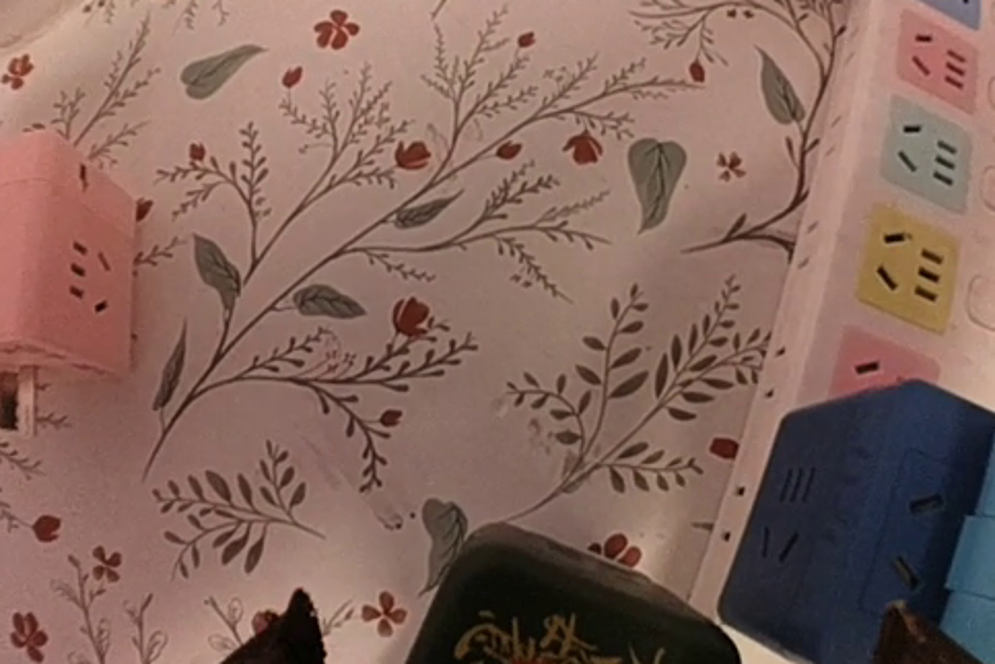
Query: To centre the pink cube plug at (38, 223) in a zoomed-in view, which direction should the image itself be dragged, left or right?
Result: right
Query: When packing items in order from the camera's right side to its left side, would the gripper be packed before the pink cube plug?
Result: yes
